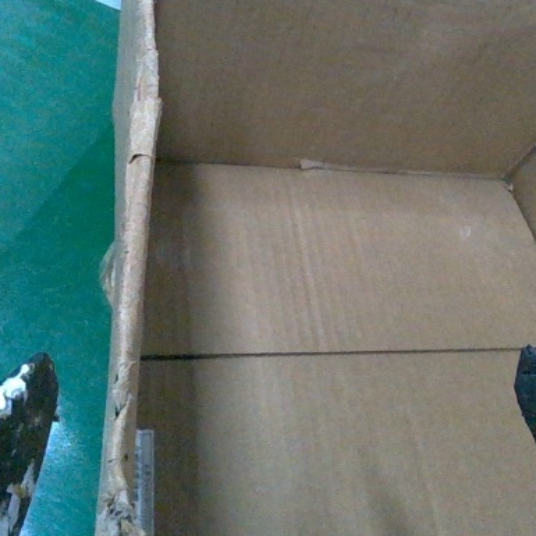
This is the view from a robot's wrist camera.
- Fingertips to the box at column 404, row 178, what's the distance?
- 35.7 cm
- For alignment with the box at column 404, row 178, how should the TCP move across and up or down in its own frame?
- right: 11.4 cm / down: 10.6 cm
